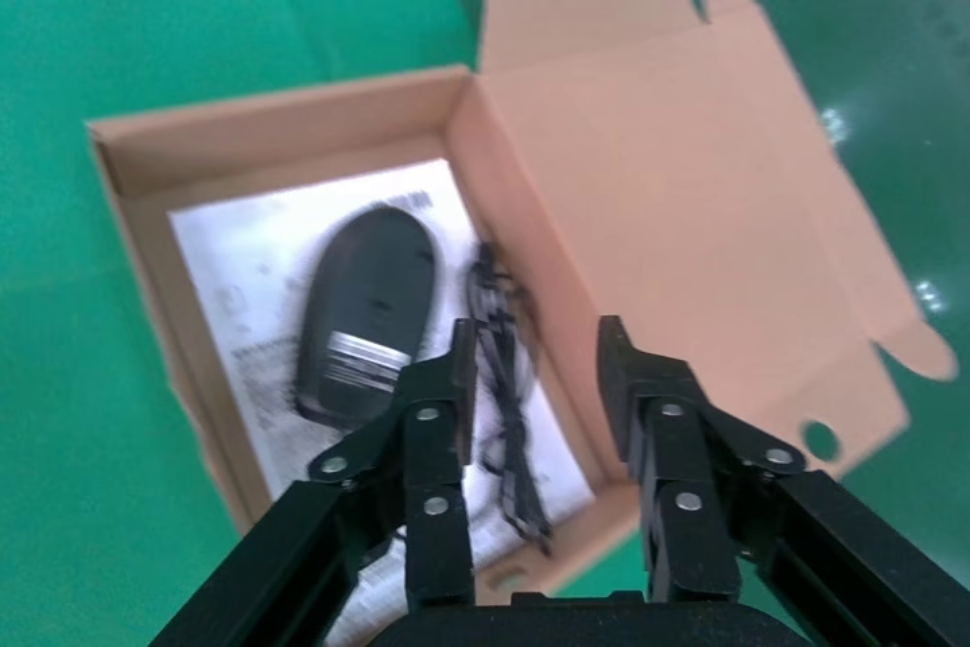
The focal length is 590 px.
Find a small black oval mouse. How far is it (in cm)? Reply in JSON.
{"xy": [342, 378], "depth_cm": 21.9}
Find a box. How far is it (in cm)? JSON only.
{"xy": [668, 208], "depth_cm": 31.8}
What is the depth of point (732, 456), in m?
0.108
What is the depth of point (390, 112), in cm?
30.1
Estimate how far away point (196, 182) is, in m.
0.277
